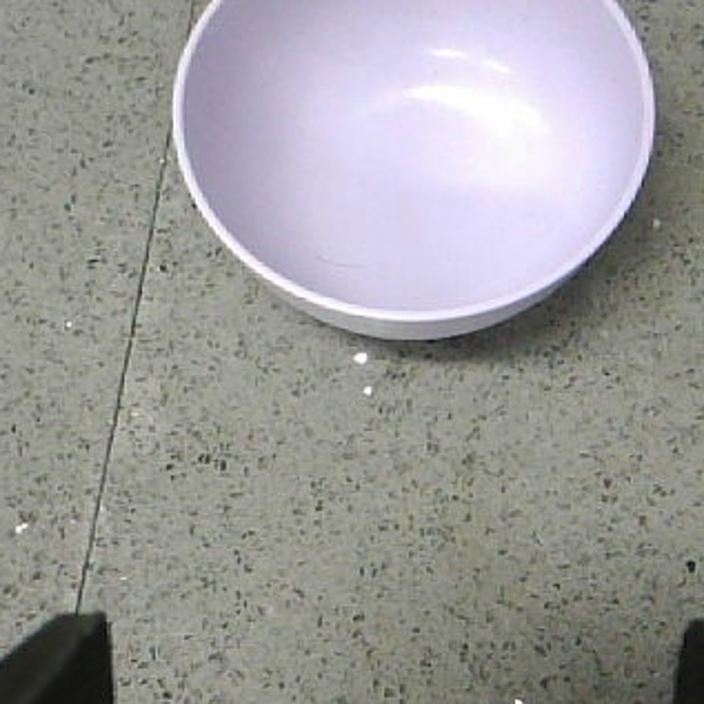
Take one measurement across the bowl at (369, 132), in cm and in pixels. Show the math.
Physical size ≈ 13.2 cm
Edge pixels: (174, 132), (654, 132)
Apparent size = 654 - 174 = 480 px
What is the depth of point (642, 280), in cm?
35.2
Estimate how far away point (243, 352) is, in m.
0.34
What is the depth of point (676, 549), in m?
0.32
